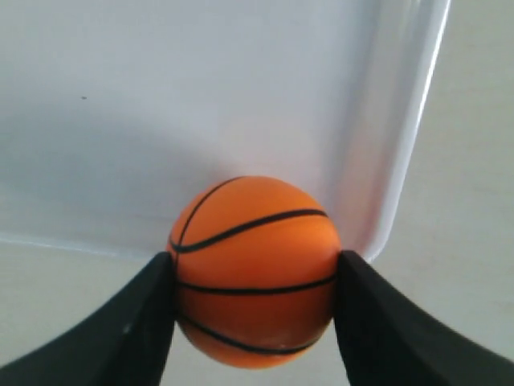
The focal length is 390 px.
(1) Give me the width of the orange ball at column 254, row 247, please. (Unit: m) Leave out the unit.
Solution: 0.044
